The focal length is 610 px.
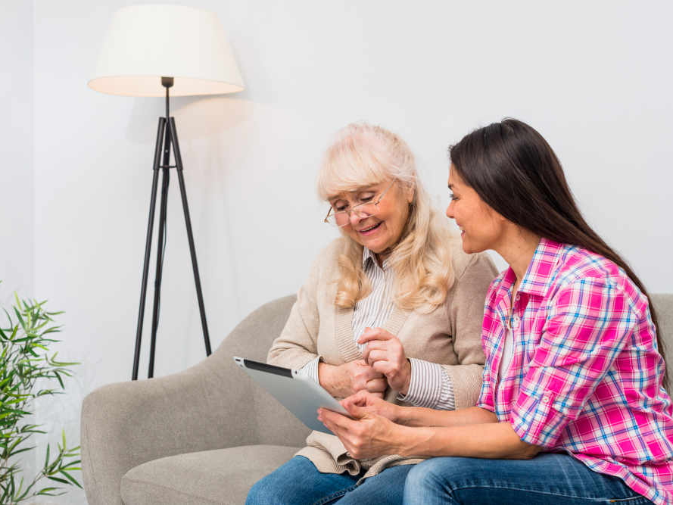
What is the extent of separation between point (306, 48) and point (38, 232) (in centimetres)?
156

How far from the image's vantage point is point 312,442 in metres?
1.45

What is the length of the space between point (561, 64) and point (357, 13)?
2.45ft

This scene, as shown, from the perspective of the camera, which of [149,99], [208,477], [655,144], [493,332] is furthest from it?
[149,99]

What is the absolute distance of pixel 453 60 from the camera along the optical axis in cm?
201

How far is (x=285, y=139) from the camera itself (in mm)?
2340

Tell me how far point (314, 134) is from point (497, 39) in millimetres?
727

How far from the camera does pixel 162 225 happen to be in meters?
2.35

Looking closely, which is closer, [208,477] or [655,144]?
[208,477]

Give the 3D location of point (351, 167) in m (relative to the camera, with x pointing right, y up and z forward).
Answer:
(0.04, 0.20, 1.44)

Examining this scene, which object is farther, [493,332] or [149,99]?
[149,99]

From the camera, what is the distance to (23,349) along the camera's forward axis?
213 cm

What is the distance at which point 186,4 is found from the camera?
257 cm

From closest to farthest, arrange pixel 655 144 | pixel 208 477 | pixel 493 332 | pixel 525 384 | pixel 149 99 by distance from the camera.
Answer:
pixel 525 384
pixel 493 332
pixel 208 477
pixel 655 144
pixel 149 99

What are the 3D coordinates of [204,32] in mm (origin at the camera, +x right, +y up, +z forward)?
(-458, 762, 2120)

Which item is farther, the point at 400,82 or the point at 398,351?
the point at 400,82

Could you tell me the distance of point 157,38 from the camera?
2.06 metres

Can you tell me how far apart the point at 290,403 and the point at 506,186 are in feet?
1.97

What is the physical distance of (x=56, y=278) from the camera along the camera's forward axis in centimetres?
286

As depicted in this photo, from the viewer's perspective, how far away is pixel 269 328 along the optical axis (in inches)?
79.2

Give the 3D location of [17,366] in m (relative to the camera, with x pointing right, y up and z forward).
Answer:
(-1.12, -0.40, 2.16)

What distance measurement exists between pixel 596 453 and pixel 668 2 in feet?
4.45

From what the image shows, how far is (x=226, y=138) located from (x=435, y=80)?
0.90m
